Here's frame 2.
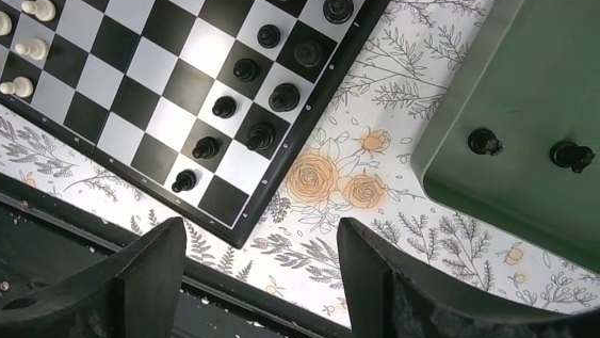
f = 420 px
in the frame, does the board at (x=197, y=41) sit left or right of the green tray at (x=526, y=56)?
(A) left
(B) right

A

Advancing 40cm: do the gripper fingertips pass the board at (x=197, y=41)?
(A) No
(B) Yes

B

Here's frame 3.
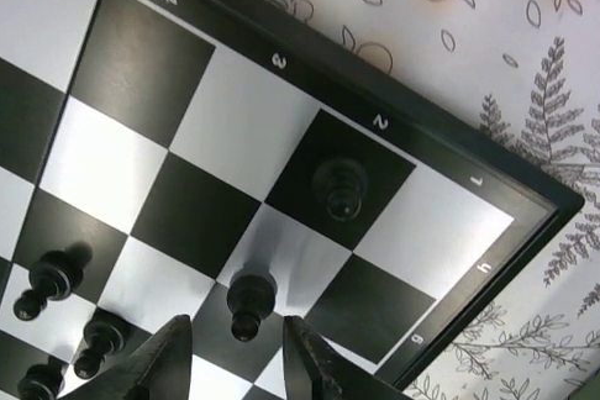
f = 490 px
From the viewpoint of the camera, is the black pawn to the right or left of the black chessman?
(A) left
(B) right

B

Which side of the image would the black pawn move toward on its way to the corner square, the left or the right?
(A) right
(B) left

B

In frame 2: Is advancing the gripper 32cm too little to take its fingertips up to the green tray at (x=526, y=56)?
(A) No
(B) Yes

A

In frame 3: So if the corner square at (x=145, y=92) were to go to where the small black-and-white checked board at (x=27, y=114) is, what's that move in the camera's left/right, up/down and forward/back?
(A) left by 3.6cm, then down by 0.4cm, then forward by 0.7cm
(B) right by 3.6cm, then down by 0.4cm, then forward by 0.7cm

A

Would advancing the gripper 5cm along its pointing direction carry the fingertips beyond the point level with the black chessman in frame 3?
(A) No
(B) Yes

B

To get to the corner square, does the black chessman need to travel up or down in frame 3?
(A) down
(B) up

B

